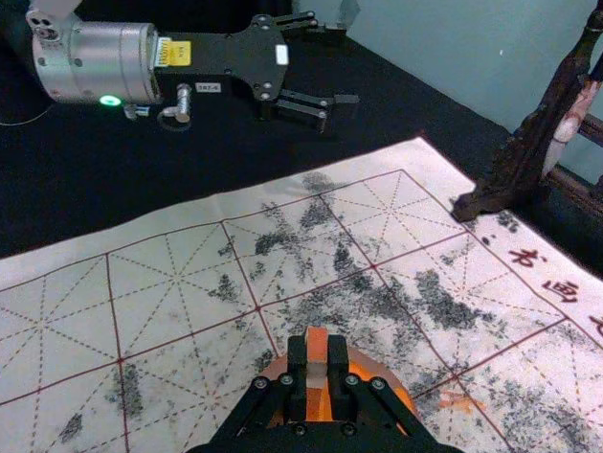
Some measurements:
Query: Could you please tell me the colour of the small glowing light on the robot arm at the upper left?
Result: Green
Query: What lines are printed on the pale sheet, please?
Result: It has a grid of solid dark red lines, with dashed lines crossing inside the squares.
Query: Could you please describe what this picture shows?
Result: A black gripper holds an orange object over a smudged calligraphy practice sheet, with another robot arm at the upper left and a dark stand at the right.
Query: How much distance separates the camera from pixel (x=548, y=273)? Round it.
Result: About 30cm from the camera.
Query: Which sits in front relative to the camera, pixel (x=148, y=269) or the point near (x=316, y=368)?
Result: Should be the point near (x=316, y=368).
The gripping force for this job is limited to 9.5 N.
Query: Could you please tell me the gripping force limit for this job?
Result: The gripping force limit is 9.5 N.
